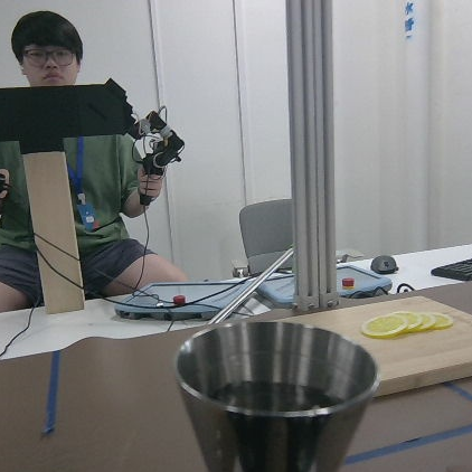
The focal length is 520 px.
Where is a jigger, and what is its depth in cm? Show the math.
Location: (277, 425)
Opposite edges: (194, 428), (357, 428)
Size in the image = 357 - 194 = 163 px
Actual size: about 5.6 cm
Distance from the camera = focal length * actual size / size in the image = 520 * 5.6 / 163 = 17.9 cm
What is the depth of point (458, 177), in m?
2.547
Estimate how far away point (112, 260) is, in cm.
160.8
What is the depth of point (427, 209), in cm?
274.0
